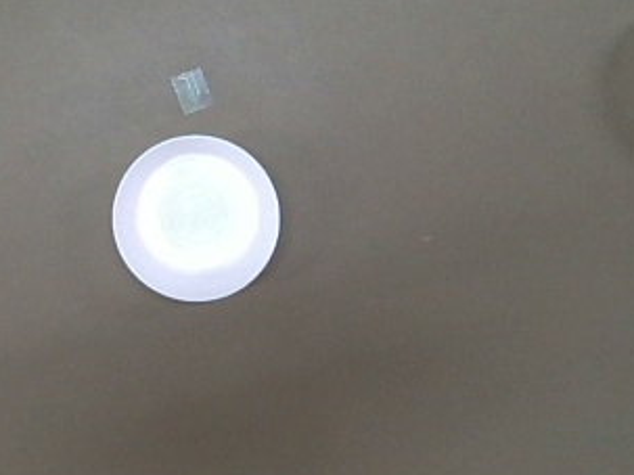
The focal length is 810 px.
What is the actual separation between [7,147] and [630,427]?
0.526 metres

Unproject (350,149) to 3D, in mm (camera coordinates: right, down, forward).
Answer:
(24, -67, 624)

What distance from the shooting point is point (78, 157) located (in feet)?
1.960

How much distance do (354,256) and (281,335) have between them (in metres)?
0.083

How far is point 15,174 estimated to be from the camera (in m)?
0.592

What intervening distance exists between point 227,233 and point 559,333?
26.6 centimetres

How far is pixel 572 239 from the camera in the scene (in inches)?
25.68

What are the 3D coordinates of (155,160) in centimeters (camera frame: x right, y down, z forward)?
(-12.1, -5.8, 59.8)

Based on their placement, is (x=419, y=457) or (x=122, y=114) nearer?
(x=122, y=114)

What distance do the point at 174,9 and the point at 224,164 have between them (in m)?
0.122

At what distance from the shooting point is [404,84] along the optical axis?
2.046 feet

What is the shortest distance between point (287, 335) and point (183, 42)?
237 millimetres

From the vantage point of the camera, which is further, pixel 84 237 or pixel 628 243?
pixel 628 243

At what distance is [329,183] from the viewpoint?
625mm

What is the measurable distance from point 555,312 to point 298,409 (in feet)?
0.688

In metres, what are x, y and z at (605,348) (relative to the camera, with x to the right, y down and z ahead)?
(0.217, 0.084, 0.665)

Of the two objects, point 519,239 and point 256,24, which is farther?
point 519,239

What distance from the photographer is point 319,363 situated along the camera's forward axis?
0.638 meters

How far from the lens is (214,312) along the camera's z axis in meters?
0.623

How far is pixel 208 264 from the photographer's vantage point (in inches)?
24.24

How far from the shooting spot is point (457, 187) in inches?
25.08
